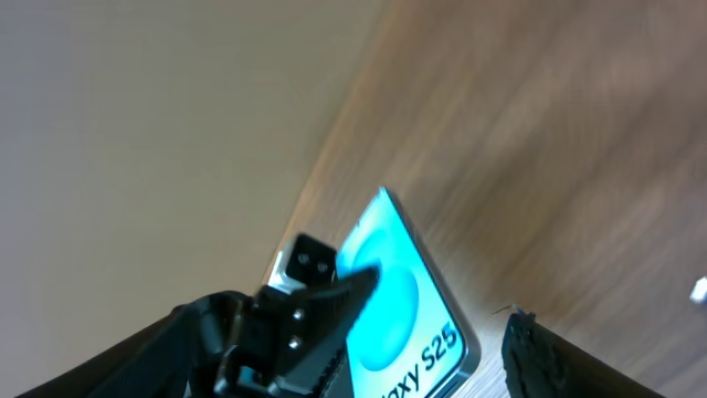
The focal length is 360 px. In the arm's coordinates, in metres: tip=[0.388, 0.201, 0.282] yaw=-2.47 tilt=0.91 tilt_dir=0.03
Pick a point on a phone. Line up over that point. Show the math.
Phone: pixel (413, 352)
Spot straight below the gripper: (604, 257)
Error right in the picture ~ -0.019 m
Error up in the picture ~ -0.024 m
Picture right, in the arm's axes = (cos(yaw), sin(yaw)) = (cos(-2.47), sin(-2.47)) = (-0.783, -0.622)
Picture up, in the arm's axes = (-sin(yaw), cos(yaw)) = (0.622, -0.783)
Move = error right * picture right + error up * picture up = -0.019 * (-0.783, -0.622) + (-0.024) * (0.622, -0.783) = (0.000, 0.031) m
Target = tip + move = (0.388, 0.201) + (0.000, 0.031) = (0.388, 0.232) m
Length of the move = sqrt(0.000**2 + 0.031**2) = 0.031 m
Lined up already (within 0.02 m)? 0.031 >= 0.02, so no
